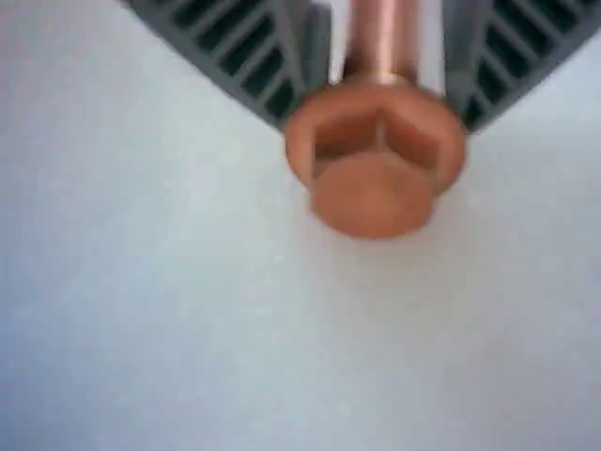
depth of the surface at [596, 132]
Give it in inches. 5.1
